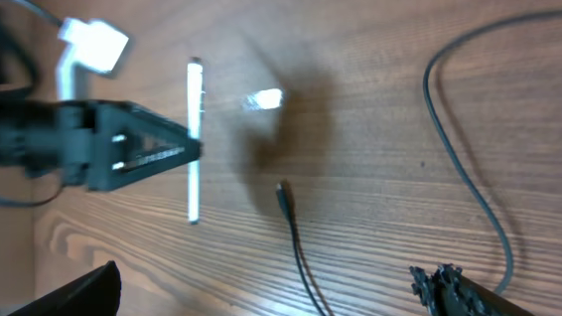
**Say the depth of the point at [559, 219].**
8.4 inches

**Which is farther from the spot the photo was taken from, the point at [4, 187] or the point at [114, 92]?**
the point at [4, 187]

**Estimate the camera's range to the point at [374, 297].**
11.3 inches

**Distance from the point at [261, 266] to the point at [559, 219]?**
10.5 inches

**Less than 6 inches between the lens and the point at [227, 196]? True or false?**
false

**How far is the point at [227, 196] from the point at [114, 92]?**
12.8 inches

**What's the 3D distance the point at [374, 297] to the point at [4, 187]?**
33.6 inches

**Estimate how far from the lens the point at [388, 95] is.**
11.1 inches

